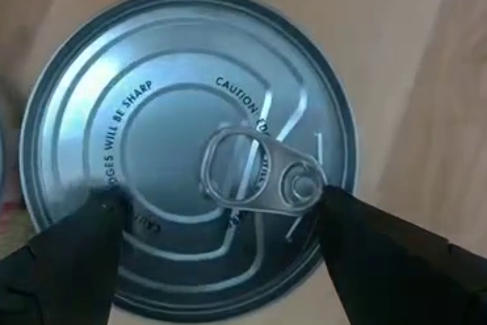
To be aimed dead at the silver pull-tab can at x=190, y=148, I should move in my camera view up.
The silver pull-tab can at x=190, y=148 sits 0.109 m from the camera.
